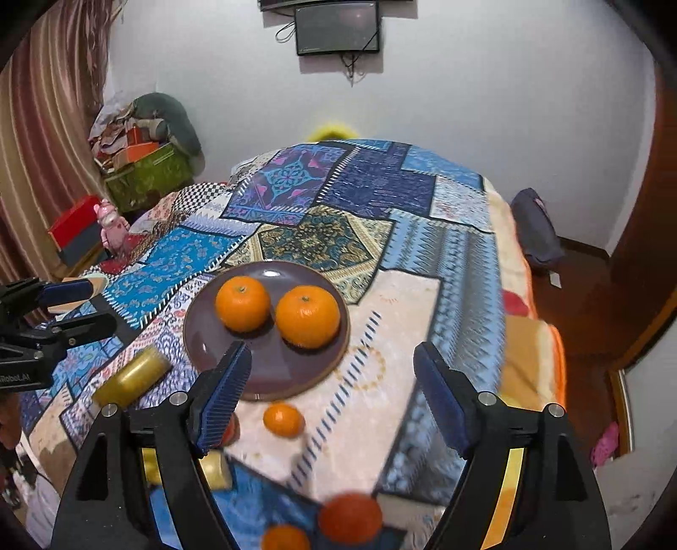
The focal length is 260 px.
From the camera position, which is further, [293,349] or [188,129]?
[188,129]

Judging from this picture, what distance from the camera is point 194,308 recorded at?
290 mm

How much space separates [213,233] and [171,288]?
7.28 inches

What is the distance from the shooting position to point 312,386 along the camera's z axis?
0.244m

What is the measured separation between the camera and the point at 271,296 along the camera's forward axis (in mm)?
322

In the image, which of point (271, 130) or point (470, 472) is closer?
point (470, 472)

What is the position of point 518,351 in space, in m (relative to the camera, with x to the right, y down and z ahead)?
(0.191, 0.072, 0.208)

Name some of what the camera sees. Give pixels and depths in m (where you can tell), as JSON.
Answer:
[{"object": "oranges", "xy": [241, 302], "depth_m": 0.266}, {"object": "small orange", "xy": [283, 418], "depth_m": 0.195}, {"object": "red-orange fruit", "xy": [349, 516]}]

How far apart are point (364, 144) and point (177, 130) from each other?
4.191 ft

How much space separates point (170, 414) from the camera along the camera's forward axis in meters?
0.062

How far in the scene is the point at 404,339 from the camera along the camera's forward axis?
266 millimetres

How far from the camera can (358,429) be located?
0.208 metres

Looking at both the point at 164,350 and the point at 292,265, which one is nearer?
the point at 164,350

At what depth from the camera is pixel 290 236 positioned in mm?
433

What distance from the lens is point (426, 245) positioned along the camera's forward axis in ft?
1.275

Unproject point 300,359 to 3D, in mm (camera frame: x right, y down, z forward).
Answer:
(-32, 83, 266)

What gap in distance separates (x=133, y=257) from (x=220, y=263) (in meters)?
0.572

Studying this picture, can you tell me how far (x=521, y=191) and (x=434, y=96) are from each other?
72.9cm
